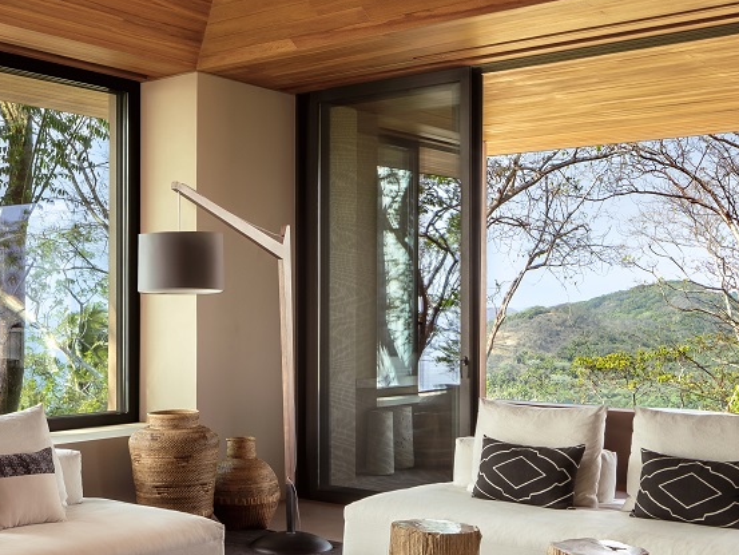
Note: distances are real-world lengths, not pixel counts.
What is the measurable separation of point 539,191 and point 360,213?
450 cm

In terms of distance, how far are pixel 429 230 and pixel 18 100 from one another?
8.40 feet

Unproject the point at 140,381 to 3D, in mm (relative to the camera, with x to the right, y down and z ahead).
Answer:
(-1430, 653, 6676)

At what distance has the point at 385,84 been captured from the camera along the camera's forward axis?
6853 mm

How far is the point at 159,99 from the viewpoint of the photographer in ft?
22.0

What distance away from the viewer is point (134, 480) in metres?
5.99

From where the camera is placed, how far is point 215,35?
20.5 ft

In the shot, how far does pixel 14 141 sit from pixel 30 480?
2.37m

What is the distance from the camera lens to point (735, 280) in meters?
10.2

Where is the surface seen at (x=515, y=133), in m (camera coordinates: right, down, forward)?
(1.06, -1.07, 8.44)

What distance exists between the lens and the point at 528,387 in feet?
36.7

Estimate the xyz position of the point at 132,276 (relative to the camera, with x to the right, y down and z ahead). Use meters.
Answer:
(-1.47, -0.01, 6.65)

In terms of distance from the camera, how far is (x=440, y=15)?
5.53 meters

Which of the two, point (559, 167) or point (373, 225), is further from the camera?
point (559, 167)

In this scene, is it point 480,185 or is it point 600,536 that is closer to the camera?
point 600,536

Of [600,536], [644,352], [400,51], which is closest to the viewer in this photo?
[600,536]

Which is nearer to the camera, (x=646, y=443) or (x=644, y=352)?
(x=646, y=443)

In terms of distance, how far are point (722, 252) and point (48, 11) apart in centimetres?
695

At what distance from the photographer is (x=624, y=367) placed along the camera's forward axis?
10.7 meters

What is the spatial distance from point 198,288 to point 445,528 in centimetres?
181

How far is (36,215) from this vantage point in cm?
607

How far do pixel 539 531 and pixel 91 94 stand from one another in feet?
12.2

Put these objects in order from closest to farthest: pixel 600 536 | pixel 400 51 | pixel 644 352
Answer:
pixel 600 536
pixel 400 51
pixel 644 352
